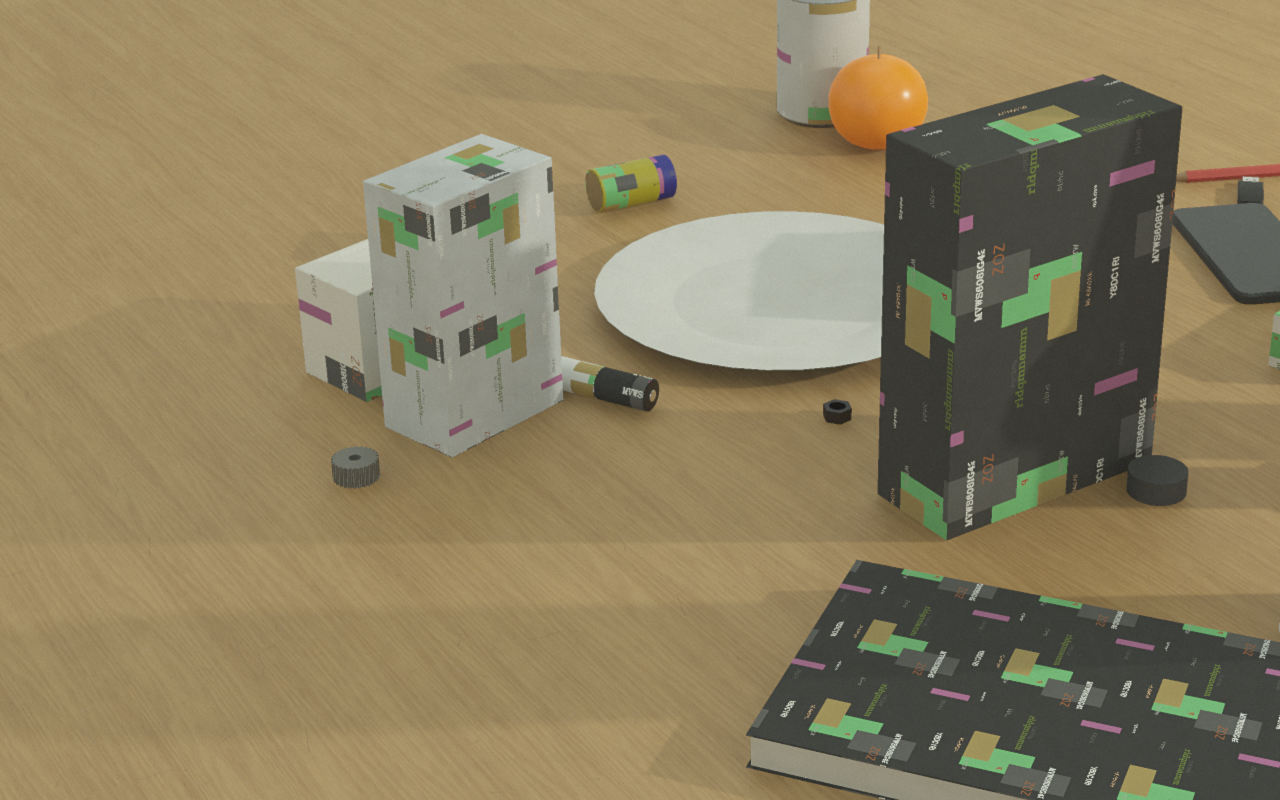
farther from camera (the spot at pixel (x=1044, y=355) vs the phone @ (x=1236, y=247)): the phone @ (x=1236, y=247)
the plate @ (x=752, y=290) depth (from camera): 1.59m
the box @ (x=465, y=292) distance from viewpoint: 1.36m
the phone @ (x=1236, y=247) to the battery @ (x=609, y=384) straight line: 0.48m
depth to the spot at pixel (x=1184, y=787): 1.07m
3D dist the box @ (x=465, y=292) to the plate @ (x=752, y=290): 0.29m
